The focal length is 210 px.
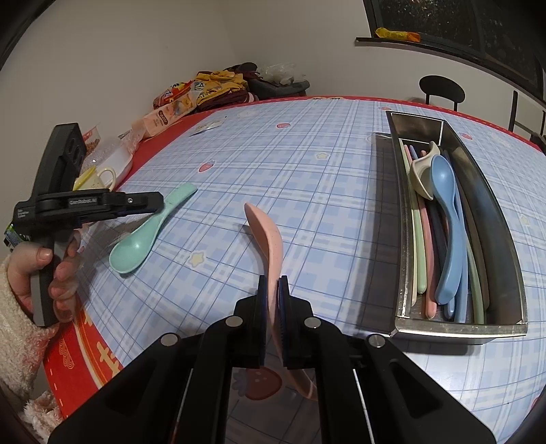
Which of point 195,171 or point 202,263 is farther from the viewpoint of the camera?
point 195,171

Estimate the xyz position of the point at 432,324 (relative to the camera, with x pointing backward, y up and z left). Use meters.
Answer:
(-0.066, -0.044, -0.072)

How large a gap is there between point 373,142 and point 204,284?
0.889 feet

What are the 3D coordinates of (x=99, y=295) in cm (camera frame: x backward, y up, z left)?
(-17.5, -8.0, 20.3)

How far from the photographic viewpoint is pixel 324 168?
0.230m

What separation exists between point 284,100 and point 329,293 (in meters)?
0.525

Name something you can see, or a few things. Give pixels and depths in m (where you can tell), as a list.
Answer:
- pink spoon [268,246]: 0.135 m
- chair [442,89]
- metal tray [484,328]

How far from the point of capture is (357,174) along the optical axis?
0.211 m

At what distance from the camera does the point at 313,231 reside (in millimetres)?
172

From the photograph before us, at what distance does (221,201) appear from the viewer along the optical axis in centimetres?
23.1

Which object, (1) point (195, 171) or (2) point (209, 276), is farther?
(1) point (195, 171)

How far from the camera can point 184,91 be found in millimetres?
655

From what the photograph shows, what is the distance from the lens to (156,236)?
21.8cm

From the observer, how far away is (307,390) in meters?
0.086

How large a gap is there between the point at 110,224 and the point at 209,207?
20.5 cm

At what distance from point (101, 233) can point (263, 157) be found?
0.960ft

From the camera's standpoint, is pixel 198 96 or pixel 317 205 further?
pixel 198 96

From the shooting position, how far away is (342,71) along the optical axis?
891 mm
